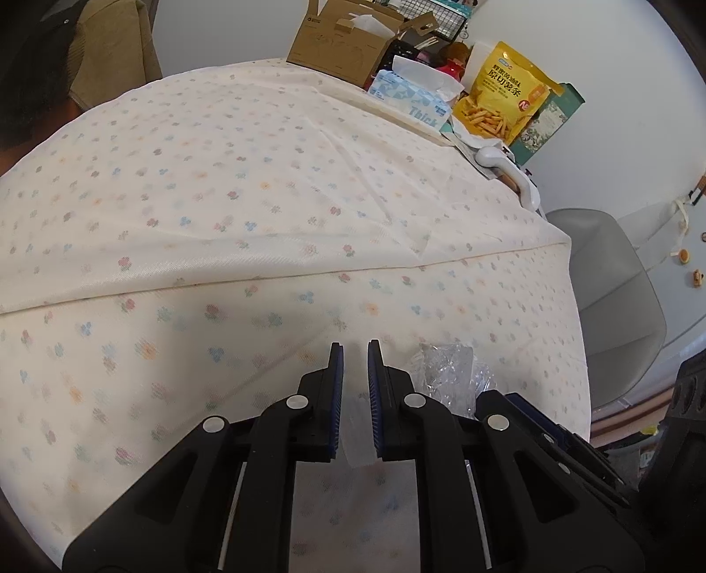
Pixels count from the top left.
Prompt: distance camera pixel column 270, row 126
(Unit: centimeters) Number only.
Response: 21.9

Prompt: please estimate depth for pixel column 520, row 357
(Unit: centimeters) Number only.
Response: 19.6

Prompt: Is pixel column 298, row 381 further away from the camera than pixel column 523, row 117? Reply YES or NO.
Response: NO

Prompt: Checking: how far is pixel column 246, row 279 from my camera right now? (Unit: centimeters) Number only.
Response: 13.4

